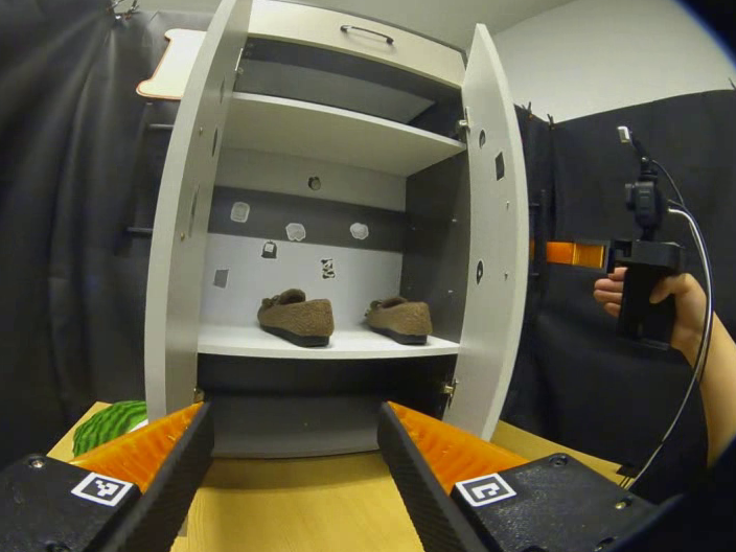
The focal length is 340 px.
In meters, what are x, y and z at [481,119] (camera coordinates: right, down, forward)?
(0.224, -0.314, 0.528)

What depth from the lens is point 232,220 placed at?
674mm

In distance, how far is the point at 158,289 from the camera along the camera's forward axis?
18.6cm

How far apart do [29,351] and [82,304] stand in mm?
208

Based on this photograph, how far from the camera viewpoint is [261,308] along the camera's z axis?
61.6cm

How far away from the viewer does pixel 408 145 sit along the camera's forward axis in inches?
25.34

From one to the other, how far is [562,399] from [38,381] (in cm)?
152.8

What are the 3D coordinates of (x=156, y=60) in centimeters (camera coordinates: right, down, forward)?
(-52.6, -66.5, 57.7)

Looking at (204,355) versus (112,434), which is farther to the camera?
(204,355)

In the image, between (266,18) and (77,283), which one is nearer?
(266,18)

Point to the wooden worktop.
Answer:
[277, 539]

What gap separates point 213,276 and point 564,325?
110.6cm

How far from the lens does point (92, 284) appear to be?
59.9 centimetres

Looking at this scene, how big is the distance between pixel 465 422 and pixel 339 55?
78.2cm

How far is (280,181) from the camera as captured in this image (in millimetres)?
713

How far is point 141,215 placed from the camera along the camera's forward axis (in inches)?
25.12

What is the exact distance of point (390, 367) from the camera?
808 millimetres

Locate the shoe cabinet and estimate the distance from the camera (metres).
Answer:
[320, 225], 0.757 metres
